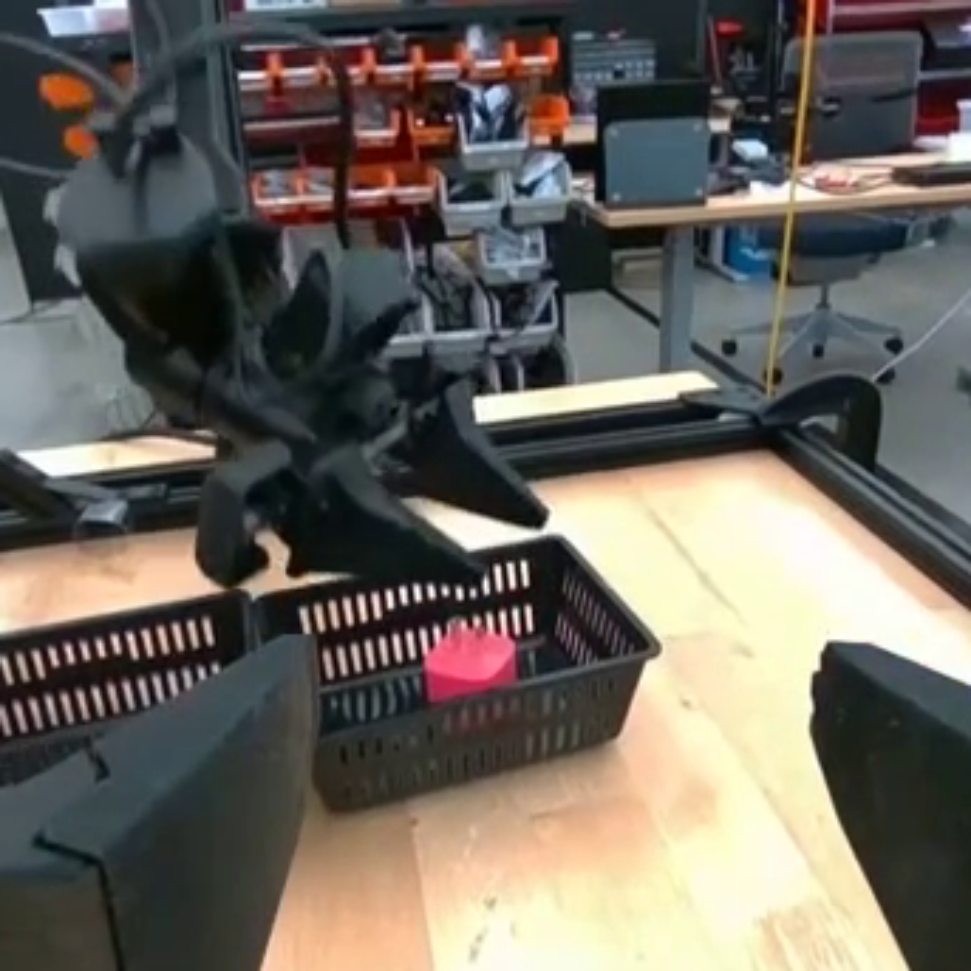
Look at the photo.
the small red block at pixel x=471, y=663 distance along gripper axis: 23.5cm
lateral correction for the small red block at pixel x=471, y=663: left
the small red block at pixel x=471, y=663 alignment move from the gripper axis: left: 1.2cm, down: 13.4cm
